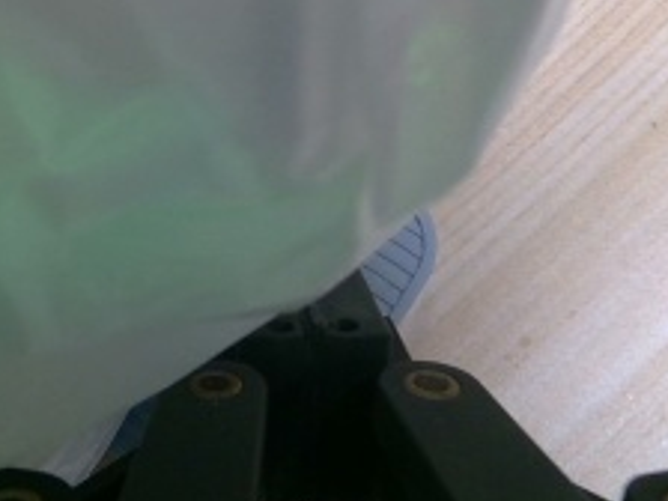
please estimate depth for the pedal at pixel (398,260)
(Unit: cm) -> Approx. 11.3 cm
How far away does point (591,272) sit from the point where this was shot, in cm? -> Approx. 12.0 cm
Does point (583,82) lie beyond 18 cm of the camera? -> Nope
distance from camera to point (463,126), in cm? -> Approx. 11.6 cm
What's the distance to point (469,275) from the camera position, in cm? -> Approx. 12.2 cm
